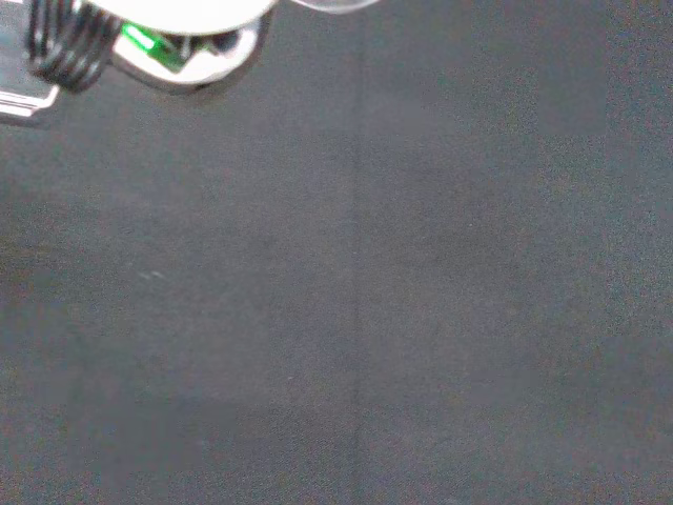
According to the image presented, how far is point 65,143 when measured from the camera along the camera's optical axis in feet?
1.113

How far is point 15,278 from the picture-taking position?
291 mm

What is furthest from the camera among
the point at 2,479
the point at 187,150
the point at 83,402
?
the point at 187,150

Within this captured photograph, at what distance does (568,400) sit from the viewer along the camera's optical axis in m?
0.315

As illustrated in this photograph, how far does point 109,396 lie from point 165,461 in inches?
1.44

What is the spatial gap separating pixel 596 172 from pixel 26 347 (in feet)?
1.119

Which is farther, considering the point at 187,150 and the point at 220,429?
the point at 187,150

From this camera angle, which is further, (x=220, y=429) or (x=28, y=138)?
(x=28, y=138)

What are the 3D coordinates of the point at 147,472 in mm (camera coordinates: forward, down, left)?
(256, 87, 76)

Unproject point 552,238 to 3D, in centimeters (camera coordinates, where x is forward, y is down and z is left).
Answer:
(37.4, -0.9, -12.3)

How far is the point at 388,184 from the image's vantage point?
0.371 meters

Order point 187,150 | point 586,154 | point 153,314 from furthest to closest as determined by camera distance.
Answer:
1. point 586,154
2. point 187,150
3. point 153,314

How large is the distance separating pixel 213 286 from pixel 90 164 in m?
0.096

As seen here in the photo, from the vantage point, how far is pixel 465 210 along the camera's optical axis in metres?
0.372

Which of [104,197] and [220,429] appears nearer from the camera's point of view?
[220,429]

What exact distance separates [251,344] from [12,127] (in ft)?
0.571

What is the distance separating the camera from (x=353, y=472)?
27.3 centimetres

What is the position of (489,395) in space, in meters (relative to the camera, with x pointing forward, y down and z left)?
(0.307, 0.068, -0.071)

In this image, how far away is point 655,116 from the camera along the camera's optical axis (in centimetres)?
46.2

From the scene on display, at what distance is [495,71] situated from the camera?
0.454 metres

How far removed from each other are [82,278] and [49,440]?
0.247ft

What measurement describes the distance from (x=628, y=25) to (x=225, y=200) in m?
0.381

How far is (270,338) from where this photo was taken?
0.300 meters
